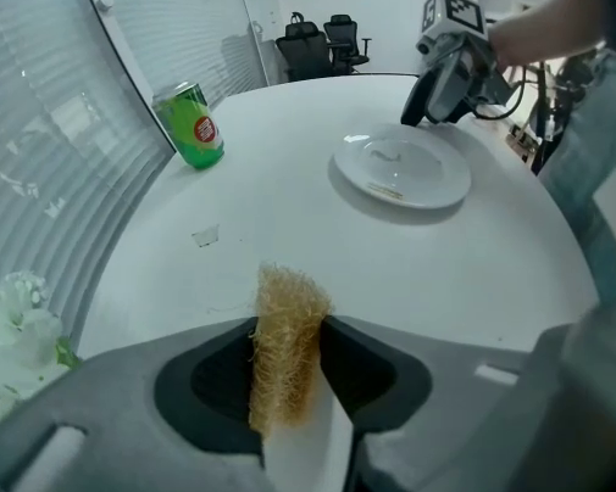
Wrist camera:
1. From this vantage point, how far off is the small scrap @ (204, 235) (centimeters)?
It's 16.7 cm away.
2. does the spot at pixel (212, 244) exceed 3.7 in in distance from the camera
Yes.
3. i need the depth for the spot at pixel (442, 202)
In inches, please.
Maybe 5.6 in.
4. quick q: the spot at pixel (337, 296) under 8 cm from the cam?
No.
